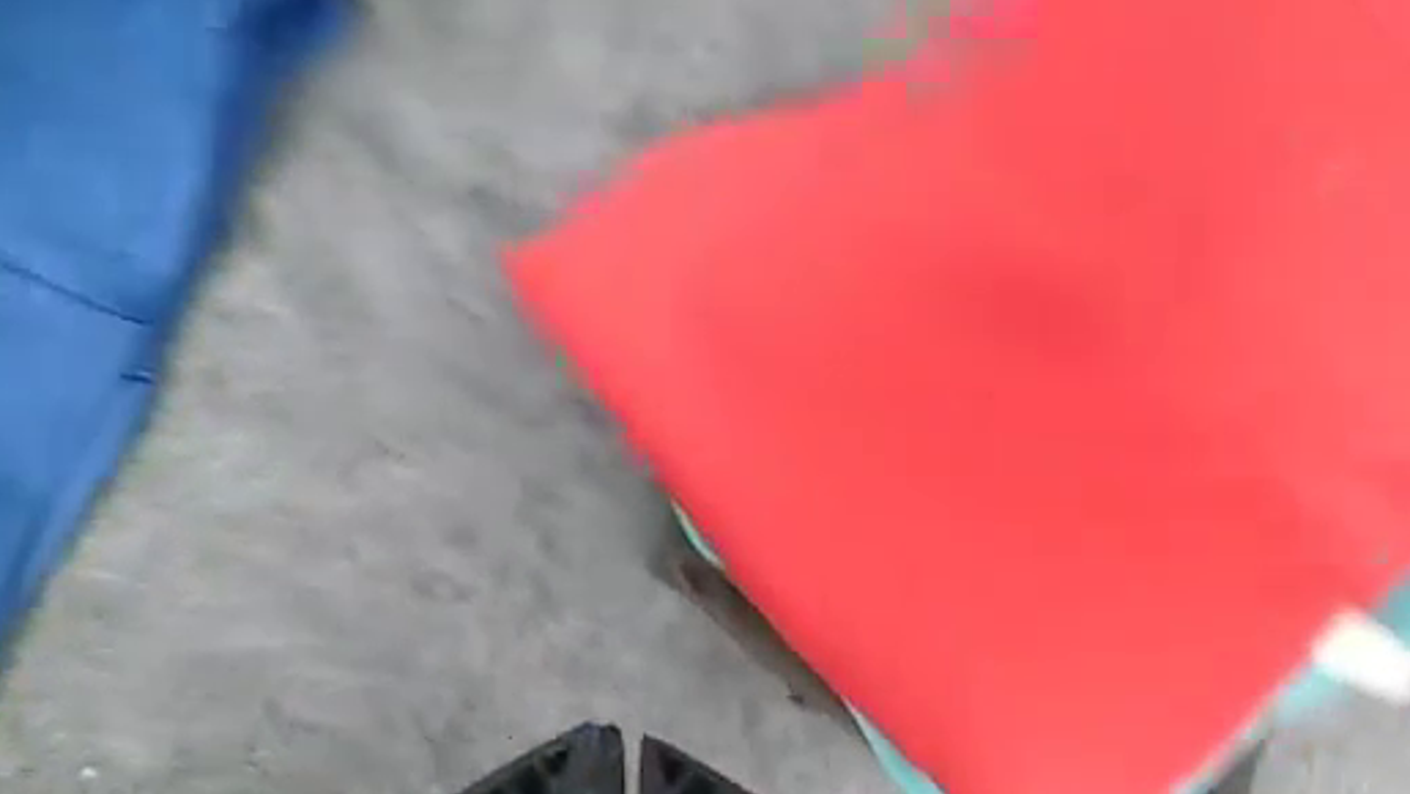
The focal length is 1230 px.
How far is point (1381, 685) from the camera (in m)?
0.22
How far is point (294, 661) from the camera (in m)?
0.26
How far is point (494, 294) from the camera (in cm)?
24.9
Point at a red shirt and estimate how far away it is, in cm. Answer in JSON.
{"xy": [1099, 373], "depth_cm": 22.2}
